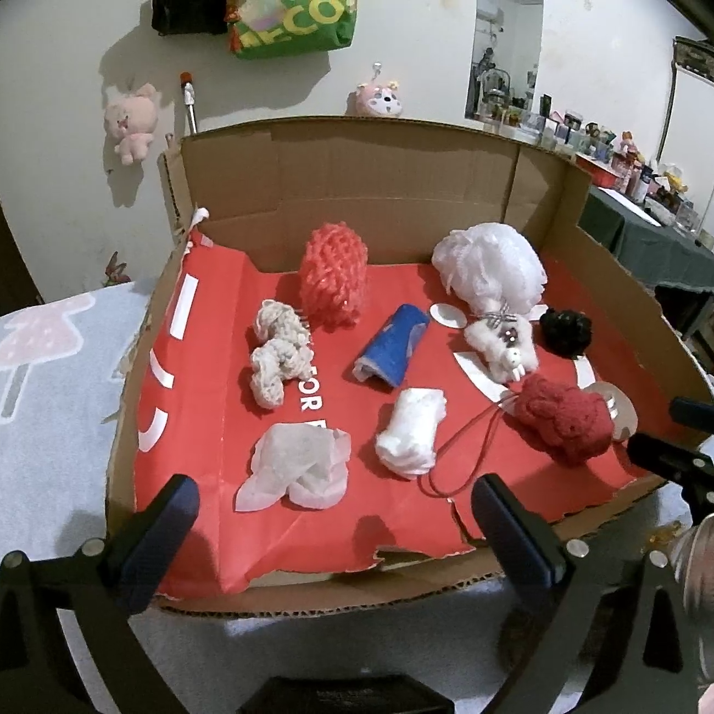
Left/right direction to push the beige scrunchie at (279, 357) to the open cardboard box at (387, 159): right.
Moving the beige scrunchie at (279, 357) over to the white roll at (412, 430) requires a horizontal shift in the frame to the right.
Carrying the crumpled white cloth at (297, 466) to the white roll at (412, 430) means a horizontal move to the right in the frame.
The blue roll at (392, 346) lies, in relation to the beige scrunchie at (279, 357), on the right side of it in the image.
The open cardboard box at (387, 159) is the target; the vertical direction the crumpled white cloth at (297, 466) needs to travel in the image is up.
